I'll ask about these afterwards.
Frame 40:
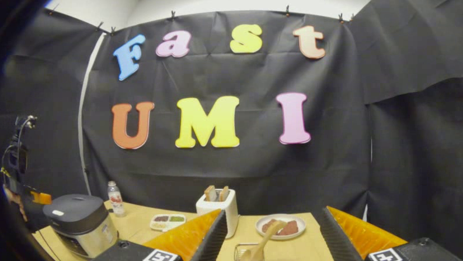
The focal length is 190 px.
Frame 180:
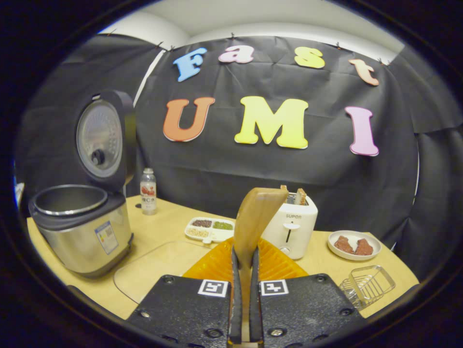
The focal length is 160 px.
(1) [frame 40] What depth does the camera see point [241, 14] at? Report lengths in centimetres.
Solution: 108.0 cm
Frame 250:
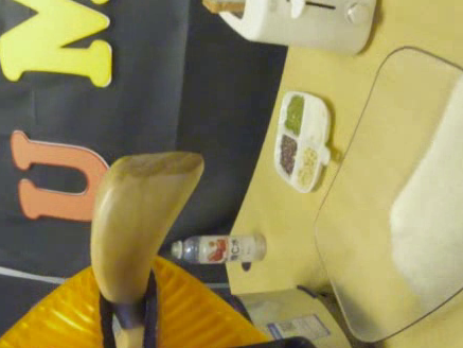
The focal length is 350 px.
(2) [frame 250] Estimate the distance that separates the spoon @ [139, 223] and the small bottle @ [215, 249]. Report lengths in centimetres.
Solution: 57.5 cm
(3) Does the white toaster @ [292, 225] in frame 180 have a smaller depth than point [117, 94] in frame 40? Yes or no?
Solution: yes
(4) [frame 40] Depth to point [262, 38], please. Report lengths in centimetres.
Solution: 105.7 cm
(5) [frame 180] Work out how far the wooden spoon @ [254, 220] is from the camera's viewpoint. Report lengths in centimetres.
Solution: 10.0 cm
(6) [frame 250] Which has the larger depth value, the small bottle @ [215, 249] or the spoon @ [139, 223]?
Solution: the small bottle
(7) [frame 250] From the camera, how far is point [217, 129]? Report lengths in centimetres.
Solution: 81.7 cm
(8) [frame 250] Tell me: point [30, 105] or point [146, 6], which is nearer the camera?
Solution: point [146, 6]
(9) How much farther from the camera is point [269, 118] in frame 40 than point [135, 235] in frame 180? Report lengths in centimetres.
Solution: 63.3 cm
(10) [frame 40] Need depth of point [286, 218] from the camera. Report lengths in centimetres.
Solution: 71.4 cm
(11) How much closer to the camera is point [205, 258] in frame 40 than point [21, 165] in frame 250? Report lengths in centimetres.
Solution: 72.6 cm
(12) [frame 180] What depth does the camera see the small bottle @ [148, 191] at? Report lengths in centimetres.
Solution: 52.0 cm
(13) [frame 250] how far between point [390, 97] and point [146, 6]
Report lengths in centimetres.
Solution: 52.7 cm
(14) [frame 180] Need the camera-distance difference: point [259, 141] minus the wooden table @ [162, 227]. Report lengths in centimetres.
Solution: 26.3 cm
